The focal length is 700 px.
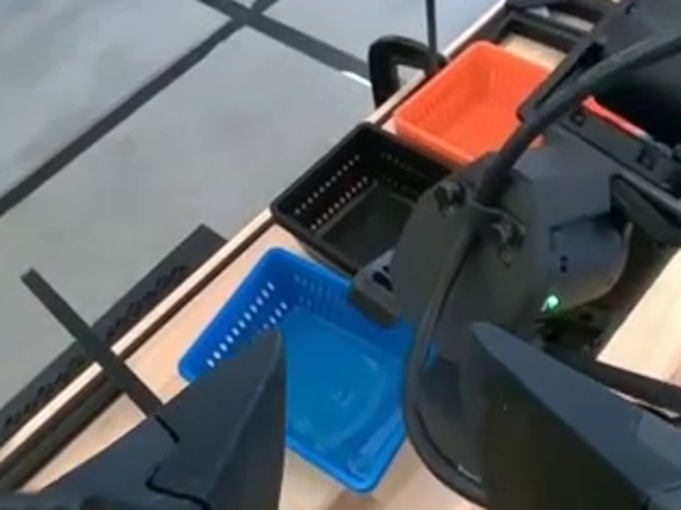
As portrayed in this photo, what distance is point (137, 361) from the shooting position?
55.8 cm

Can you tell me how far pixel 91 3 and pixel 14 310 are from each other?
1.339 metres

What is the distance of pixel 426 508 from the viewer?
0.493 meters

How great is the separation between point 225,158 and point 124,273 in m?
0.429

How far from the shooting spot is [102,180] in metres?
1.983

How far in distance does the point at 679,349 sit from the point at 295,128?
154.0 cm

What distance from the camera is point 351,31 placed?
2.177m

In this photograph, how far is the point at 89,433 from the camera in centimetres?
56.6

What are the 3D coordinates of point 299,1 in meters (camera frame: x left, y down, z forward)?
(0.141, -0.854, 2.324)

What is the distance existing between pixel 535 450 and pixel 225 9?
248.6cm

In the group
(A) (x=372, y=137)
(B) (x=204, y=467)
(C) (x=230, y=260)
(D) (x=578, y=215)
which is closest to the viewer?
(B) (x=204, y=467)

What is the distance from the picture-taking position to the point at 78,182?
1.995 m

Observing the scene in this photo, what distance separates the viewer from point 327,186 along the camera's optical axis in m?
0.566

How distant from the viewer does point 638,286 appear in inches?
11.60

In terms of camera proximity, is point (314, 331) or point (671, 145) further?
point (314, 331)

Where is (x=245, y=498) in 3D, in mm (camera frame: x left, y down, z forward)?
(10, 25, 73)

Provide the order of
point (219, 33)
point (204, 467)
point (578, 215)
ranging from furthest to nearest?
point (219, 33) > point (578, 215) > point (204, 467)

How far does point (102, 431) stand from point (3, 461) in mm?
79

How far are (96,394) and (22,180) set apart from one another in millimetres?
1690

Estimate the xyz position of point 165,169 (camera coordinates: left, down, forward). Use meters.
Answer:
(0.499, -0.243, 1.960)

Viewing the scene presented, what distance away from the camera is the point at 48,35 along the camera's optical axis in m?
2.476

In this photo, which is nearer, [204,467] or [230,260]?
[204,467]

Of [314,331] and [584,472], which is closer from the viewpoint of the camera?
[584,472]
